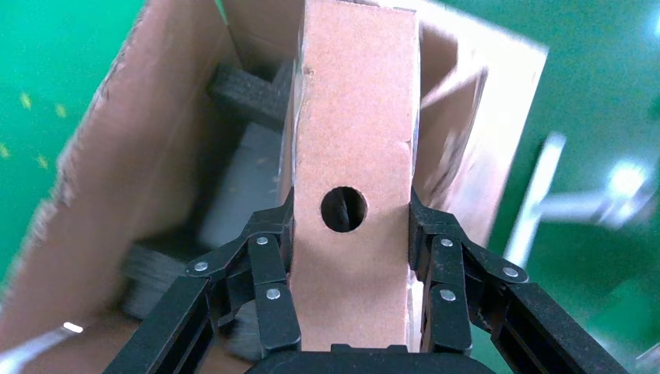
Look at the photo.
Input: Does the gap between the lens and the box seen at (353,117) exceed 11 in? Reply YES or NO.
Output: NO
Input: How far is the point at (363,330) from me, looking through this camera, in inches? Roughly is fine. Answer in a sentence.
Output: The point at (363,330) is at a depth of 5 in.
